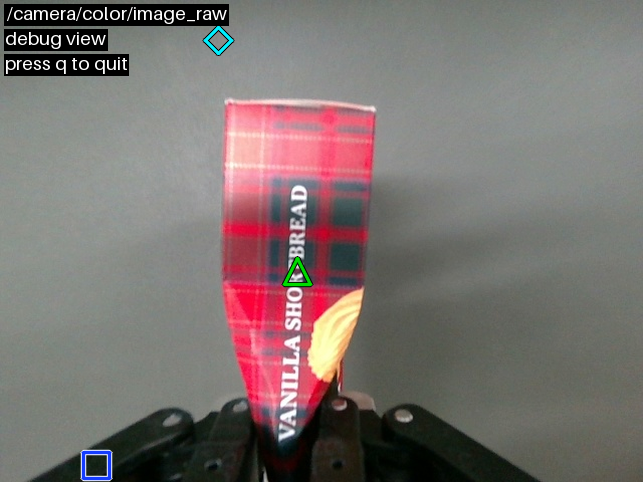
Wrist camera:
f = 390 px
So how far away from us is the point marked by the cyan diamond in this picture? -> ~303 mm.
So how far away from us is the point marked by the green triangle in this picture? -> ~97 mm.
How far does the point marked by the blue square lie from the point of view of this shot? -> ~91 mm.
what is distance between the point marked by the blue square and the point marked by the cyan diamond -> ~302 mm.
